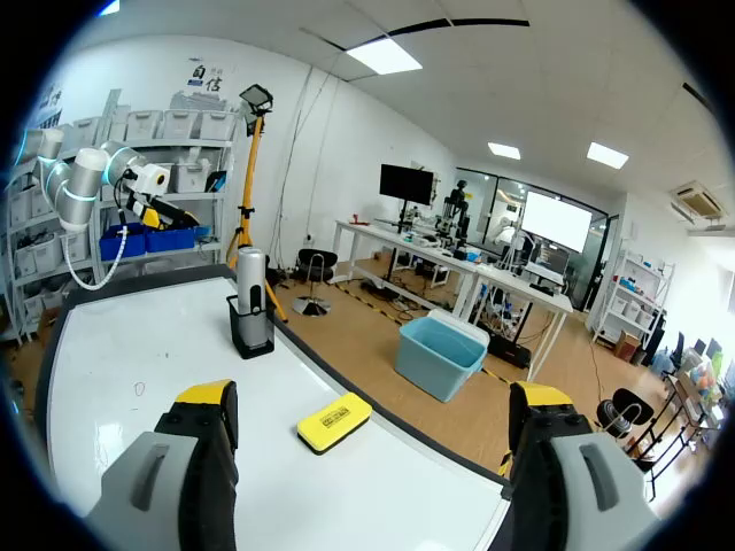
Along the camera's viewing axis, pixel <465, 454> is 0.99 m out.
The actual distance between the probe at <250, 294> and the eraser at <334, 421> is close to 0.23 m.
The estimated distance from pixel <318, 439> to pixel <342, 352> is 1.48 m.
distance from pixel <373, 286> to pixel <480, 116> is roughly 2.93 m
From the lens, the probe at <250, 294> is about 0.36 m away.
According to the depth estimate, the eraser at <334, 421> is 0.28 m from the camera.
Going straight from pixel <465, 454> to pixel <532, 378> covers 0.86 m.
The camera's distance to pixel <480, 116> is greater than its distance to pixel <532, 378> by 1.23 m.
